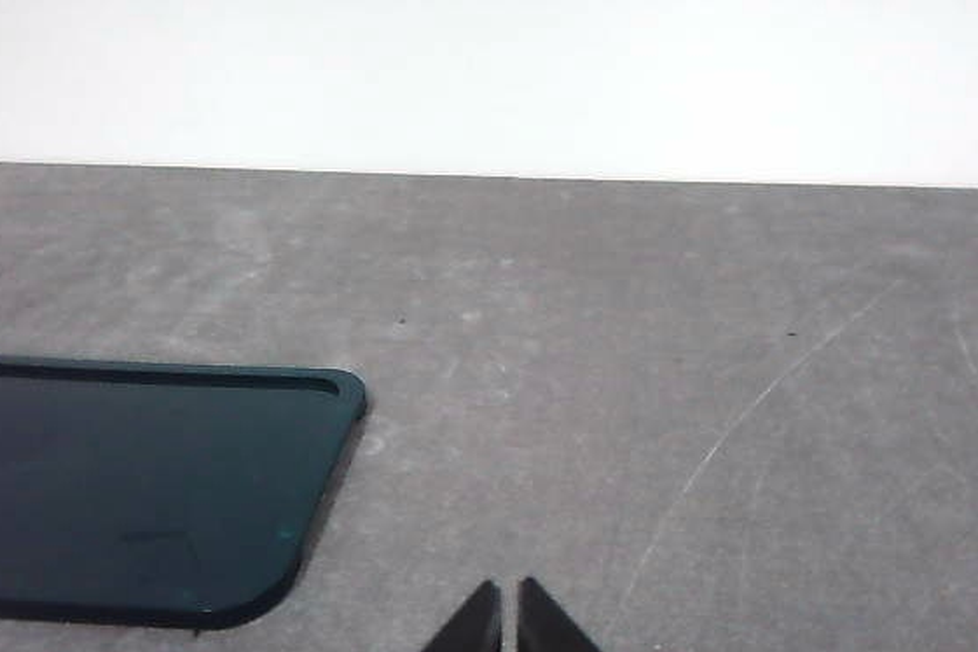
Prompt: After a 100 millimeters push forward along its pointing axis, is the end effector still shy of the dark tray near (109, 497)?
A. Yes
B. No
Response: A

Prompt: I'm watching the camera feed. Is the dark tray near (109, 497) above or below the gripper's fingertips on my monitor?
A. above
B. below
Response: A

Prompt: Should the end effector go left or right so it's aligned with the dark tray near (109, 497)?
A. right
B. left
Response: B

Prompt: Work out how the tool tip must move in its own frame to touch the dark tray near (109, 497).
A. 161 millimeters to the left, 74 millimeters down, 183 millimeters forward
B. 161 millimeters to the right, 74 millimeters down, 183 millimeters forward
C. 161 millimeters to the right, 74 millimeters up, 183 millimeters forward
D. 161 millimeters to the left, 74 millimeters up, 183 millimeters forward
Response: A

